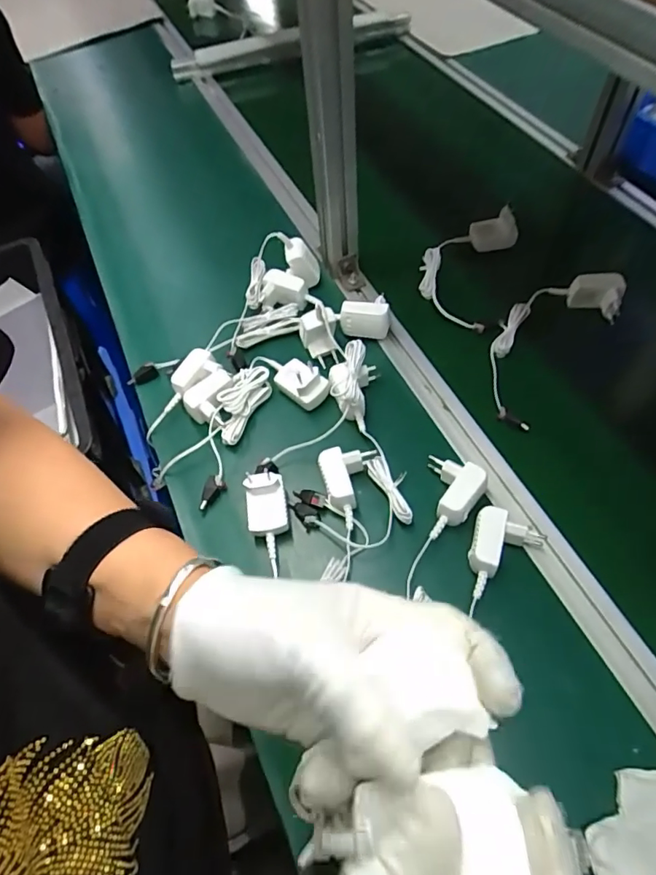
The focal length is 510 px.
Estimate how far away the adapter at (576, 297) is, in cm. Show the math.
Edges: (616, 272), (499, 419)
Actual size ≈ 22.5 cm
Apparent size = √((616 − 499)² + (419 − 272)²) = 188 px
Distance from the camera = focal length × actual size / apparent size = 510 × 22.5 / 188 = 61.0 cm
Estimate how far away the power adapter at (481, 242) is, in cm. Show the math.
Edges: (508, 205), (462, 327)
Actual size ≈ 17.5 cm
Apparent size = √((508 − 462)² + (327 − 205)²) = 130 px
Distance from the camera = focal length × actual size / apparent size = 510 × 17.5 / 130 = 68.7 cm
